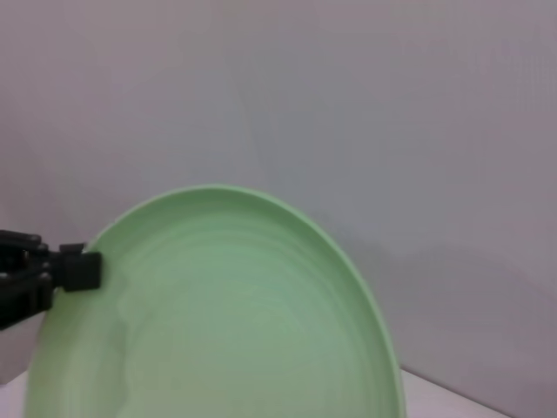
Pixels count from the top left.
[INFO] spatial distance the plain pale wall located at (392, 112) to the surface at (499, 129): 3 inches
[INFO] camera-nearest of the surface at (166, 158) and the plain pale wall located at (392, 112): The plain pale wall located at (392, 112)
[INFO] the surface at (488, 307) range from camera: 16 inches
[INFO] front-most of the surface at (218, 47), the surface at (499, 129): The surface at (499, 129)
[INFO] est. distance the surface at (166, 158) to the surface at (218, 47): 7 inches
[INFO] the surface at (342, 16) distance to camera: 14 inches
